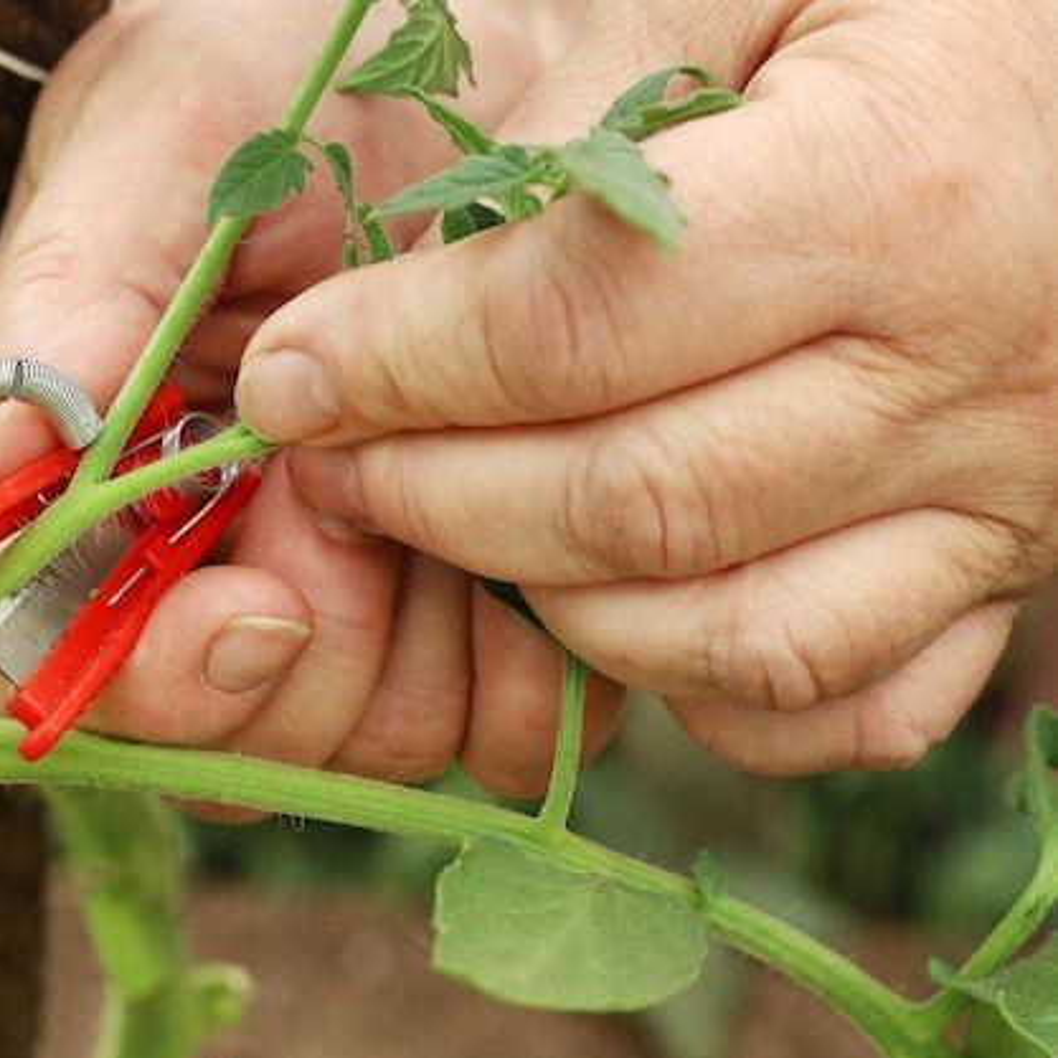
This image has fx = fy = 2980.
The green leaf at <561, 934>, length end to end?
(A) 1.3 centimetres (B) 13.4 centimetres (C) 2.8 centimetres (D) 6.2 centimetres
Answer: (C)
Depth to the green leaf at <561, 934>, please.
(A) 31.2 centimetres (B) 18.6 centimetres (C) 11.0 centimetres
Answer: (A)
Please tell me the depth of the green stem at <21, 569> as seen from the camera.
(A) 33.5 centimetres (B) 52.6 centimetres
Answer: (A)
